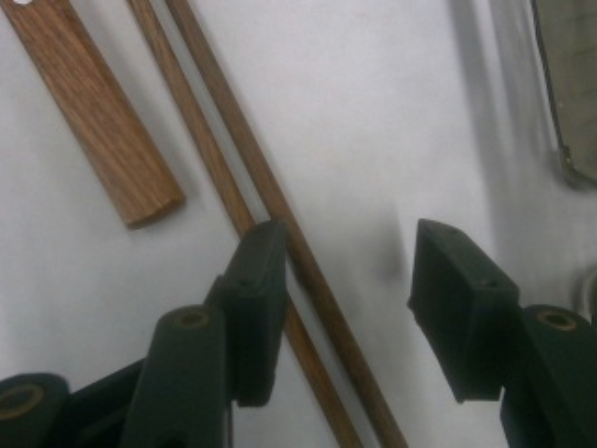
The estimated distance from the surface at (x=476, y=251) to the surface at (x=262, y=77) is 0.075 meters.
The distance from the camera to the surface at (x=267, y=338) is 0.071 meters.
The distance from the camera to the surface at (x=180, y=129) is 0.115 meters.
